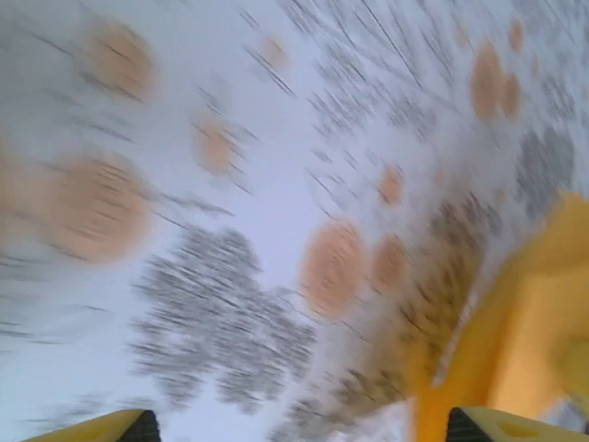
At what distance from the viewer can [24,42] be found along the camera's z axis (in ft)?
0.370

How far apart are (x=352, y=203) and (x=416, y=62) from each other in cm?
8.2

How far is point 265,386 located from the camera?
0.180 m

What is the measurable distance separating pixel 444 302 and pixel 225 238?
0.173 metres

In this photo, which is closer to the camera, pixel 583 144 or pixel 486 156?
pixel 486 156

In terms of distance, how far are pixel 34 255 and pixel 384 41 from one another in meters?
0.167

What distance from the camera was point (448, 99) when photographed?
0.867ft

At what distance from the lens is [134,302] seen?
0.138 m

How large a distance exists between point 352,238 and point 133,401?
11.3cm

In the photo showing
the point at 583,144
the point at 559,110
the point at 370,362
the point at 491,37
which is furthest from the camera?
the point at 583,144

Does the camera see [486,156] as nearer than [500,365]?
No

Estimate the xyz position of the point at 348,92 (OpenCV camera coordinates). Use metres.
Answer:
(0.022, -0.052, 0.201)

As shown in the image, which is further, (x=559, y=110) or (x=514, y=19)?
(x=559, y=110)

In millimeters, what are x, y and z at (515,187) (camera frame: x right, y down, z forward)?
(161, -24, 352)

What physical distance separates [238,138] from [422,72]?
0.407 ft

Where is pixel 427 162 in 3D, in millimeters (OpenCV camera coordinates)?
(69, -30, 254)

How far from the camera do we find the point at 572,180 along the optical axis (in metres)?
0.461

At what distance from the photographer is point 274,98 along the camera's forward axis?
0.171 meters

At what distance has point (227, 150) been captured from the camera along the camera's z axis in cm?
15.8

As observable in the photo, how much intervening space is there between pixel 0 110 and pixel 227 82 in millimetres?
67

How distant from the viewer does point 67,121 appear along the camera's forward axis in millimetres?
121

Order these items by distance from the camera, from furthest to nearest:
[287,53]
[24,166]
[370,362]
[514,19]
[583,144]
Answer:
[583,144] > [514,19] > [370,362] > [287,53] > [24,166]

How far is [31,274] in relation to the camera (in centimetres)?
11.7
